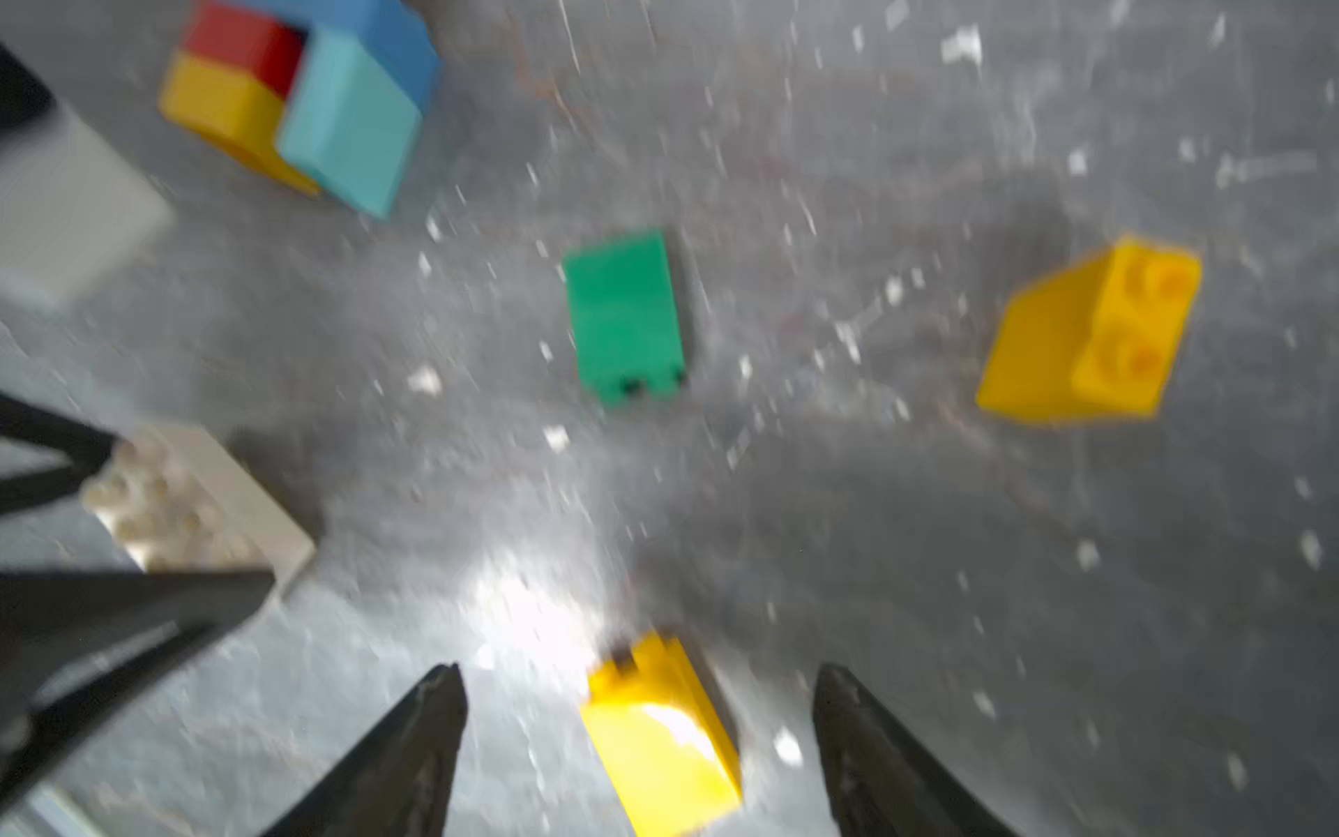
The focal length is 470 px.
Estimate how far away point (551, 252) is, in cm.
15.9
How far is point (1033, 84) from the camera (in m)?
0.138
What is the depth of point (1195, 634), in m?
0.125
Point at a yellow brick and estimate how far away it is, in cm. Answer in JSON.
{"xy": [1090, 329], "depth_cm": 10.2}
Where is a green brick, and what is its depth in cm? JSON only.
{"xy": [621, 291], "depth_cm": 13.8}
